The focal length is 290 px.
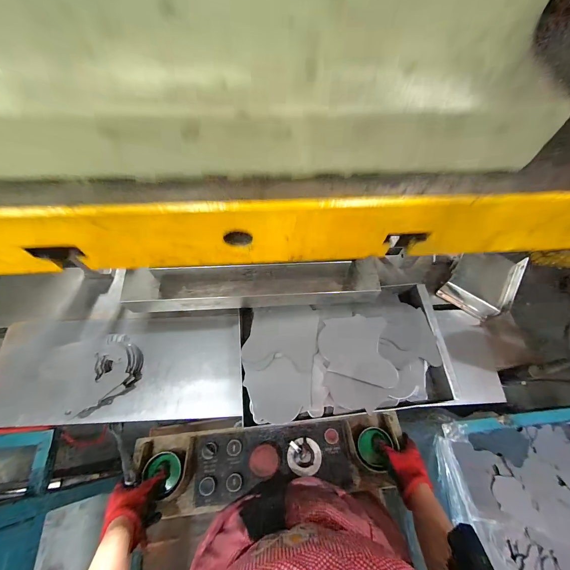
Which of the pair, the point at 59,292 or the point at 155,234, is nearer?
the point at 155,234

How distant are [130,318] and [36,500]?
0.45 m

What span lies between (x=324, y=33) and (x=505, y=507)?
4.362ft

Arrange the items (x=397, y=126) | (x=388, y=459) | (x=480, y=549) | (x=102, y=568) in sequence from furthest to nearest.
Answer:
1. (x=388, y=459)
2. (x=102, y=568)
3. (x=480, y=549)
4. (x=397, y=126)

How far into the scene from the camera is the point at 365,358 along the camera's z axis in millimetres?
513

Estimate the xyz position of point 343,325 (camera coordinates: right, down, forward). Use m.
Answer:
(0.110, 0.079, 0.535)

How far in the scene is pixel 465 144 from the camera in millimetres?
206

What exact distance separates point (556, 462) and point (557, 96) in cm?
132.5

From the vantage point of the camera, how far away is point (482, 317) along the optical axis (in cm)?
63.9

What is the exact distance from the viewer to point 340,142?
0.644ft

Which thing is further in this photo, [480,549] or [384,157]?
[480,549]

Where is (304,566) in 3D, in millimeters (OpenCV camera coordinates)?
(16, 223, 217)

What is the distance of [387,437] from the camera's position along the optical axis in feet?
1.86

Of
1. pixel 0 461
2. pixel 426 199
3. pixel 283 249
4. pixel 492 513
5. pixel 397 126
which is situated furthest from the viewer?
pixel 0 461

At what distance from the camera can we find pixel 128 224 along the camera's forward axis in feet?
0.71

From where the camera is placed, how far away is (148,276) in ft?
1.66

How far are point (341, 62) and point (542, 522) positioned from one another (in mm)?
1376

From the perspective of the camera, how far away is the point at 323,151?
20.2 cm

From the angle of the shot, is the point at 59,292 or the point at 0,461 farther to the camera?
the point at 0,461

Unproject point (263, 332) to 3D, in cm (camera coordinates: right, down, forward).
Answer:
(-4.1, 9.4, 54.9)

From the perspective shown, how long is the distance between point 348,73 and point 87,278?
0.72 meters

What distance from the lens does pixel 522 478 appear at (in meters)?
0.92

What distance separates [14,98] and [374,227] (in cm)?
24.6
